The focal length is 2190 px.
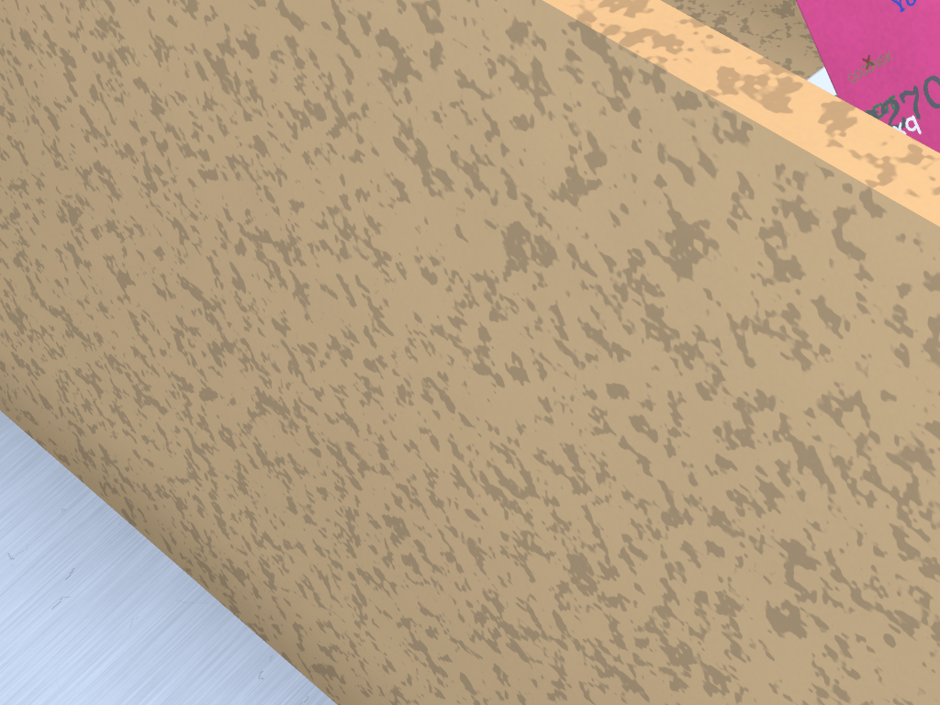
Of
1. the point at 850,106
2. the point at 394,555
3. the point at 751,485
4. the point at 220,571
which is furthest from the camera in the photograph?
the point at 220,571

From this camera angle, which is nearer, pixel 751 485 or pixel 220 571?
pixel 751 485

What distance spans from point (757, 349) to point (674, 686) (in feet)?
0.283

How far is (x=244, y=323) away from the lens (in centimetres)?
39.9

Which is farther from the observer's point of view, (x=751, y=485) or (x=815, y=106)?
(x=751, y=485)

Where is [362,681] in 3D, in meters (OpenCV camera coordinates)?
(-0.022, 0.068, 0.452)

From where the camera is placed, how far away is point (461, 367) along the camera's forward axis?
34.6cm

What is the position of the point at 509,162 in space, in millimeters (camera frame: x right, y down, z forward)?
(6, -26, 303)

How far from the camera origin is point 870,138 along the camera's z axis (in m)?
0.255

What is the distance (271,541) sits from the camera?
448 millimetres

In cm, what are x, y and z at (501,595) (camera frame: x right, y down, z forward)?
(0.5, 4.2, 37.9)

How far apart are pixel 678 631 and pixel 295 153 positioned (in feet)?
0.317

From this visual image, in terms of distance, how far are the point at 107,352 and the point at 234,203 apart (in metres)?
0.095

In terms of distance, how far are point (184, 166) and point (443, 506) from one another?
7.5cm

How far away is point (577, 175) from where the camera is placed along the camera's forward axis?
292 millimetres

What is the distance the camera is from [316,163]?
0.346 meters

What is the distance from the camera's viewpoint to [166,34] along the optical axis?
360 mm

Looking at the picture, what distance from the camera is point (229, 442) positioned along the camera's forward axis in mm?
436

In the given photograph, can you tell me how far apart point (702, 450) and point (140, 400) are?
18.5 cm

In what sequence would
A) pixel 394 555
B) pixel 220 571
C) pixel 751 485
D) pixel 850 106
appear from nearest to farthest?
1. pixel 850 106
2. pixel 751 485
3. pixel 394 555
4. pixel 220 571

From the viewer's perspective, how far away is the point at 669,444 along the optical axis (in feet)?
1.021

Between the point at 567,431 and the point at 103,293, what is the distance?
0.145 meters

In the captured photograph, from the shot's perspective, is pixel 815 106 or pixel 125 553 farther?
pixel 125 553
